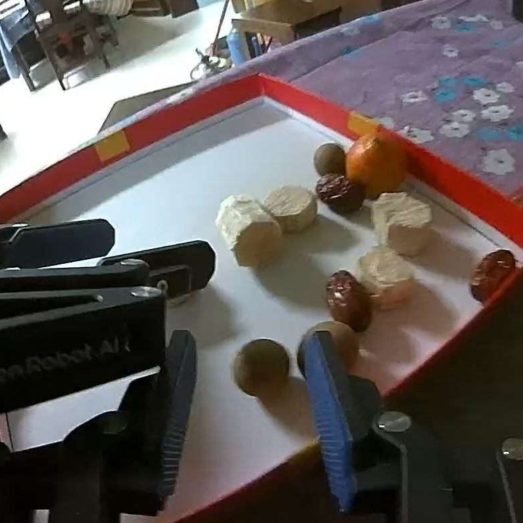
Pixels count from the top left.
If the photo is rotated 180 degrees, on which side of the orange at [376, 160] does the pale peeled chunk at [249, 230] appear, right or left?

right

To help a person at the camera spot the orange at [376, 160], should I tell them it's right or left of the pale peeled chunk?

right

